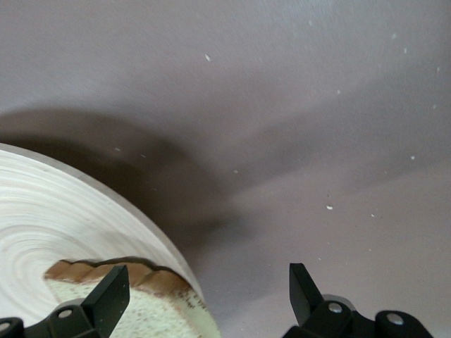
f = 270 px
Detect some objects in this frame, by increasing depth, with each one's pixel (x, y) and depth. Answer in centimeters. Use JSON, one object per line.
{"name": "cake slice", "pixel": [162, 304], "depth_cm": 20.4}
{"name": "round white wooden board", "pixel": [51, 211], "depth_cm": 21.9}

